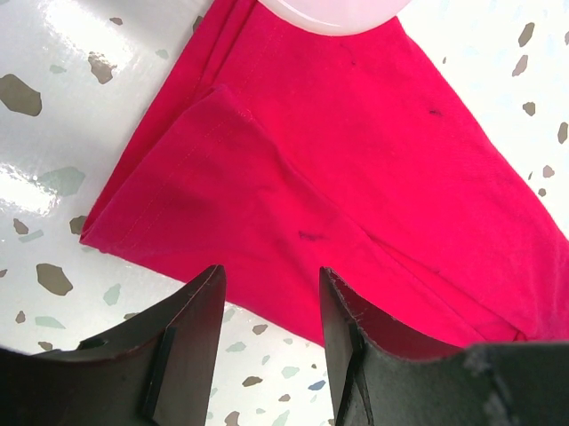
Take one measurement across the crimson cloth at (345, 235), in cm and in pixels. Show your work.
Real size ~ 21.6 cm
Edge pixels: (303, 335), (423, 53)
Size in pixels = sqrt((423 - 303)**2 + (335 - 53)**2) = 306 px
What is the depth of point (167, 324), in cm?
8.4
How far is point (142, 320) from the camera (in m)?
0.087
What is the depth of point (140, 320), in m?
0.087
